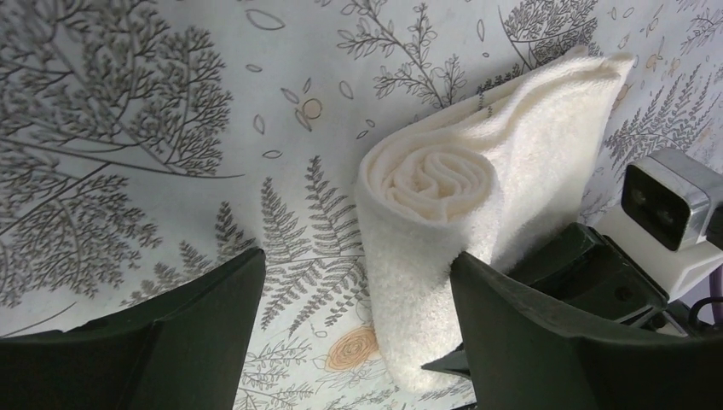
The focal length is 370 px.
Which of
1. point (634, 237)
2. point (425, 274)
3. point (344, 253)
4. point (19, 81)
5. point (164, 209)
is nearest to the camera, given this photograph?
point (19, 81)

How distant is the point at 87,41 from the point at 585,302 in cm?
23.4

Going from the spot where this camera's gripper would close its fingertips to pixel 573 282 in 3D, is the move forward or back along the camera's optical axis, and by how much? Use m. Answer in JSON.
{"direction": "forward", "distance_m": 0.061}

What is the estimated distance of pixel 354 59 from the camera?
0.415 feet

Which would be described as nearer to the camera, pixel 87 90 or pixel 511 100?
pixel 87 90

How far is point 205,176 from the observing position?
0.123 meters

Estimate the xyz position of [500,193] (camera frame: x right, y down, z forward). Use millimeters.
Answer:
(54, -6, 144)

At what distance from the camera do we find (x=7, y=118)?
0.090 m

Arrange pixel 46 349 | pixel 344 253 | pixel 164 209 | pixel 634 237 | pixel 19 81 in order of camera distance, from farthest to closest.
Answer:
1. pixel 634 237
2. pixel 344 253
3. pixel 164 209
4. pixel 19 81
5. pixel 46 349

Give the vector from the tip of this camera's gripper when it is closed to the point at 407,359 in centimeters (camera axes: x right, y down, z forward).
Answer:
(2.6, 6.1, 4.7)

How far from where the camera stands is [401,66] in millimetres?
137

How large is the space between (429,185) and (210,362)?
9.5cm

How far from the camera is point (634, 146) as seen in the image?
272mm

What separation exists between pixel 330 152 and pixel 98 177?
75mm

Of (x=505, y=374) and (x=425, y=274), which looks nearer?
(x=505, y=374)

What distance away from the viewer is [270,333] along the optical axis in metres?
0.183

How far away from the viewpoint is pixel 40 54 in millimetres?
87

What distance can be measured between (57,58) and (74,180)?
3.4cm

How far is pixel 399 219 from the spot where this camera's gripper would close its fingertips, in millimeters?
26

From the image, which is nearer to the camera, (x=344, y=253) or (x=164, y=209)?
(x=164, y=209)

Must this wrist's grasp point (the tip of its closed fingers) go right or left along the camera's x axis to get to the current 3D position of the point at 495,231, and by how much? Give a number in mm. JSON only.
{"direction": "right", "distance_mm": 57}

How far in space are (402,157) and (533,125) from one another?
0.222 ft

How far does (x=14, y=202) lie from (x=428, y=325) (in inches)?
6.22

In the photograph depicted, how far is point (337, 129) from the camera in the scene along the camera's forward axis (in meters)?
0.138

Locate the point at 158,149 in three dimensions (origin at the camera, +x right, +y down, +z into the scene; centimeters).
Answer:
(-6.3, -1.8, 11.1)

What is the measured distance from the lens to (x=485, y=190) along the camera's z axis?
13.9cm

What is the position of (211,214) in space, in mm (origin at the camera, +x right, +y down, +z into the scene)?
(-55, 2, 132)
